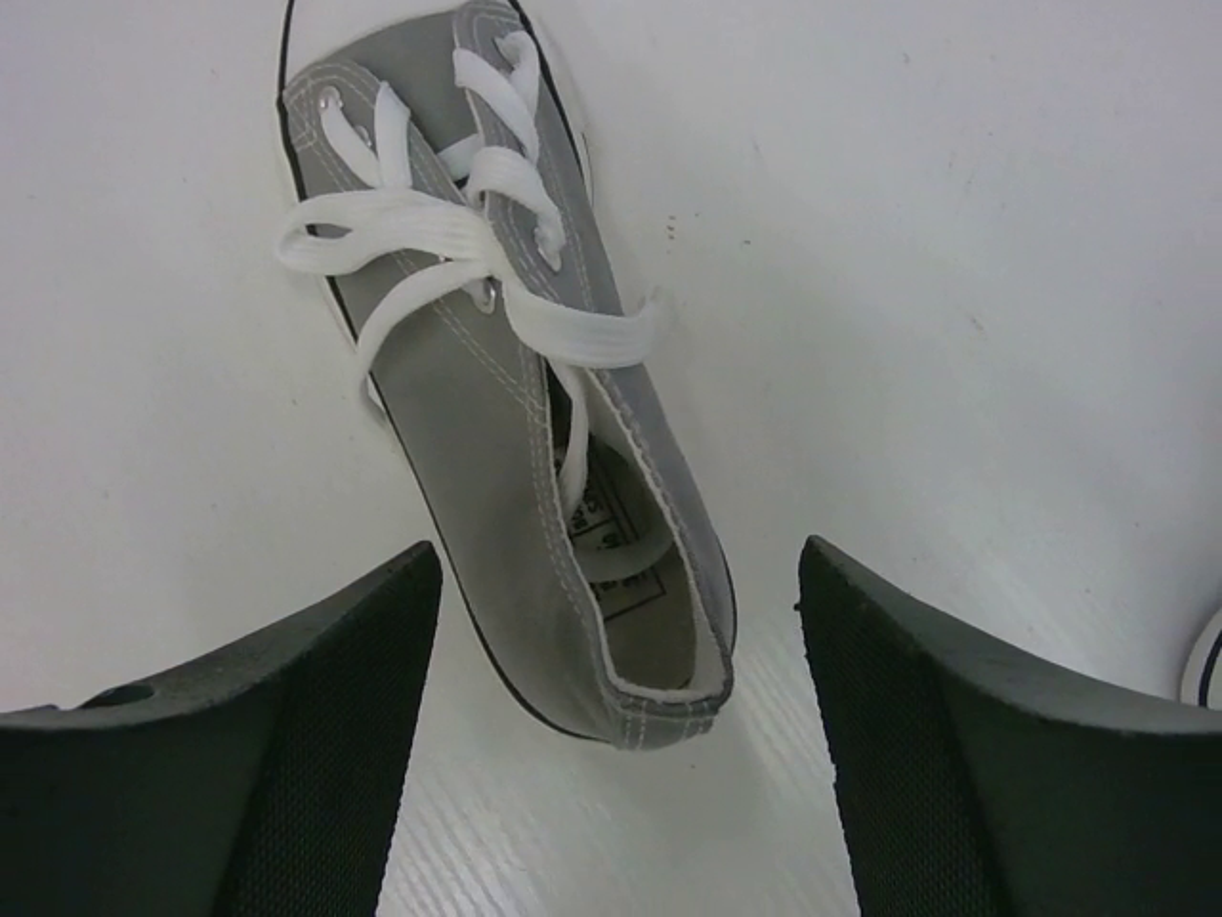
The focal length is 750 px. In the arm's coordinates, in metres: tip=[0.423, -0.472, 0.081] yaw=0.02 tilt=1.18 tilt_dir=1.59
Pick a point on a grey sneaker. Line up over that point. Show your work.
Grey sneaker: pixel (443, 214)
Spot straight below the gripper: (613, 563)
Offset right in the image: about -0.036 m
Offset up in the image: about 0.070 m
Image right, in the arm's axes = (cos(yaw), sin(yaw)) = (cos(0.02), sin(0.02)) = (1.000, 0.020)
Image up, in the arm's axes = (-sin(yaw), cos(yaw)) = (-0.020, 1.000)
Move = offset right * image right + offset up * image up = -0.036 * (1.000, 0.020) + 0.070 * (-0.020, 1.000) = (-0.037, 0.069) m
Target = tip + move = (0.423, -0.472) + (-0.037, 0.069) = (0.386, -0.403) m
Length of the move = sqrt((-0.037)^2 + 0.069^2) = 0.078 m
Already lined up (within 0.02 m)? 0.078 >= 0.02, so no
